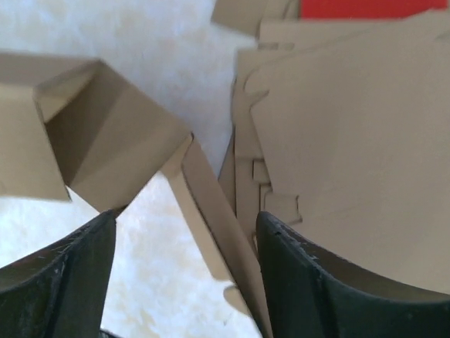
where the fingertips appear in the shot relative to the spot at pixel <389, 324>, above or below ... above
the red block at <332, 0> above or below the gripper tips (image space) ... above
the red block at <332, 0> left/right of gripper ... right
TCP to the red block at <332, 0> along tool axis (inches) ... 12.2
